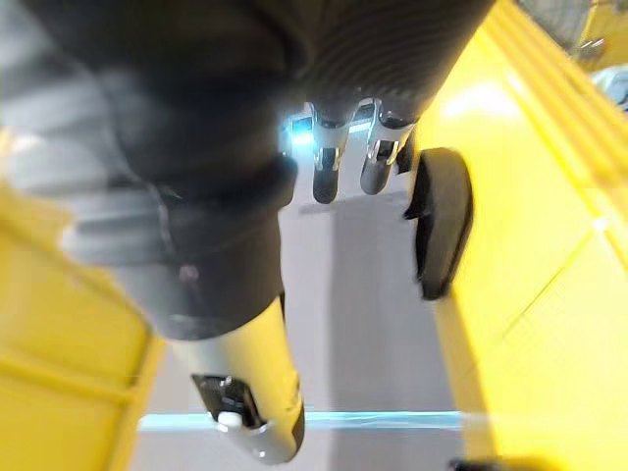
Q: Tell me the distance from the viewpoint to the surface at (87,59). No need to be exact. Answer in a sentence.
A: The distance between the lens and the surface at (87,59) is 4 cm.
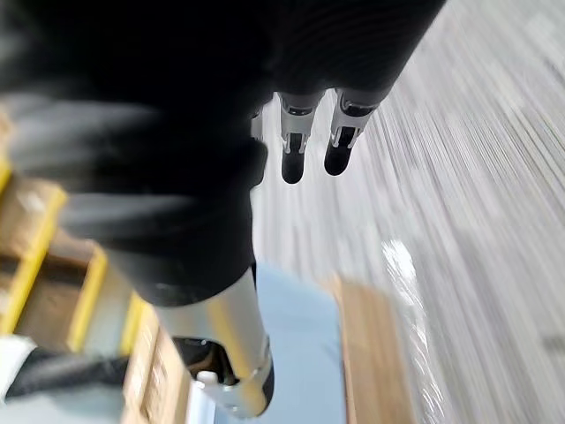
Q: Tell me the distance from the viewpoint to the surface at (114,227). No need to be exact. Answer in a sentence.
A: The distance between the lens and the surface at (114,227) is 6 cm.
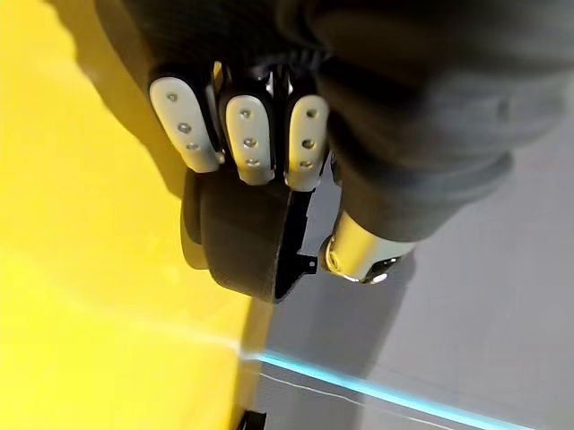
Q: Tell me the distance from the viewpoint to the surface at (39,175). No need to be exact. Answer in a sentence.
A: The distance between the lens and the surface at (39,175) is 6 cm.
